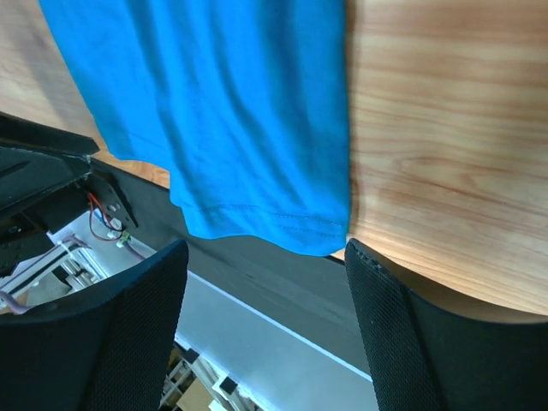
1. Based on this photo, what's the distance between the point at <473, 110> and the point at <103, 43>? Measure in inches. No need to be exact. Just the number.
8
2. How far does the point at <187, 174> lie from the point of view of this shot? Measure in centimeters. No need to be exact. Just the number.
19
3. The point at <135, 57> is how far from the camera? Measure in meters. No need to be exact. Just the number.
0.18
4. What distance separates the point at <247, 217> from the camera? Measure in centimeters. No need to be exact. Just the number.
19
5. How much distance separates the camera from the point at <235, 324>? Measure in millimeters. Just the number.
398
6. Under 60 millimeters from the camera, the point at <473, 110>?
No
